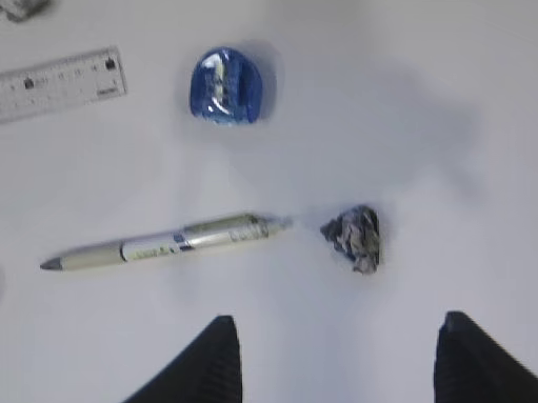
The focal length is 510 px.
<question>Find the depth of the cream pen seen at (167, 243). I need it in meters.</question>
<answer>Roughly 0.292 meters from the viewpoint.</answer>
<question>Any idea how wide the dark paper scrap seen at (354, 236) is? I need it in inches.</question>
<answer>roughly 1.2 inches</answer>
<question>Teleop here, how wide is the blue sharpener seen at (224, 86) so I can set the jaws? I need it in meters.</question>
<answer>I'd say 0.038 meters.</answer>
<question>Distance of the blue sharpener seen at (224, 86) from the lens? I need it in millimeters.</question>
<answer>Close to 275 millimeters.</answer>
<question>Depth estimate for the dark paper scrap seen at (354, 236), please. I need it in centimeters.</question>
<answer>About 26.4 centimeters from the camera.</answer>
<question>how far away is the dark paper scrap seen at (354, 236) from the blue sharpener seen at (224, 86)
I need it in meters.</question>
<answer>Approximately 0.105 meters.</answer>
